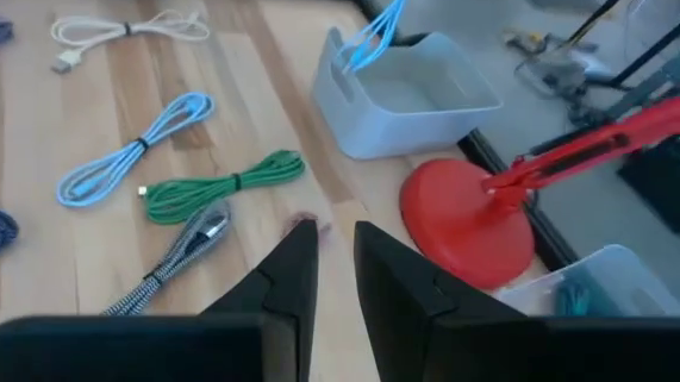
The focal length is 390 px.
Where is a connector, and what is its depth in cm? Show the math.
Pixel: (69, 58)
Endpoints: (54, 71), (78, 51)
Size in pixels = √((78 − 54)² + (71 − 51)²) = 31 px
Real size ≈ 3.1 cm
Distance = focal length × real size / size in pixels = 390 × 3.1 / 31 = 39.0 cm
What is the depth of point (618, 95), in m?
3.063
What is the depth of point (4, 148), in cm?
31.6
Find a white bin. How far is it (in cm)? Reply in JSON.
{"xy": [413, 89], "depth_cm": 54.2}
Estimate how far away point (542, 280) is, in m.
0.381
